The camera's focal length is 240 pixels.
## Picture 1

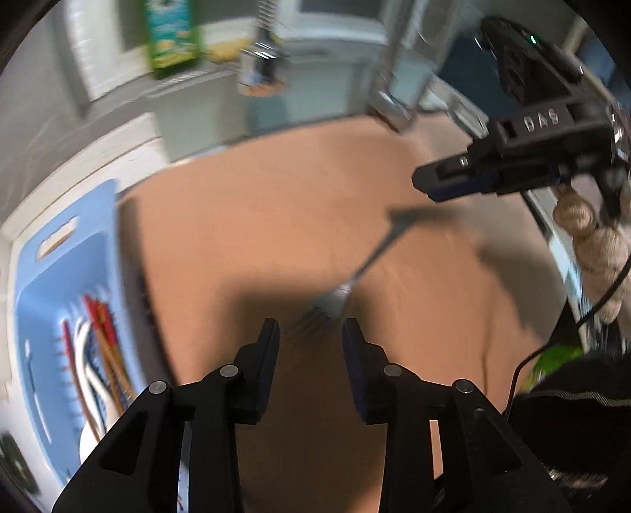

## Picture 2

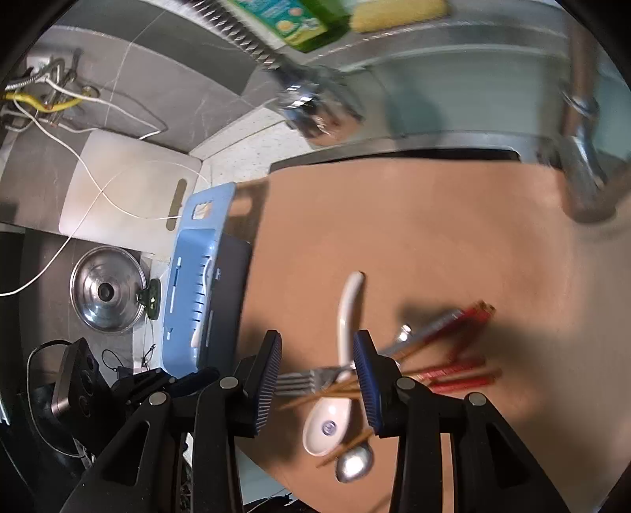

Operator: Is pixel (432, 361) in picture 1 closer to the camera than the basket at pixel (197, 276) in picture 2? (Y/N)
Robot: Y.
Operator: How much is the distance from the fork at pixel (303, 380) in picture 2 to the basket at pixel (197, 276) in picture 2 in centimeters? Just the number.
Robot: 31.0
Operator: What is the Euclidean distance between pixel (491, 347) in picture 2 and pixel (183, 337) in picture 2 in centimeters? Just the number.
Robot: 47.3
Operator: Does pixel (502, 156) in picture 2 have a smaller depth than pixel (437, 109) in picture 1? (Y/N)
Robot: Y.
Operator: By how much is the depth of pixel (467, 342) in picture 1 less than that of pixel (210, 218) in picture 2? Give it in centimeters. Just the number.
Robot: 13.1
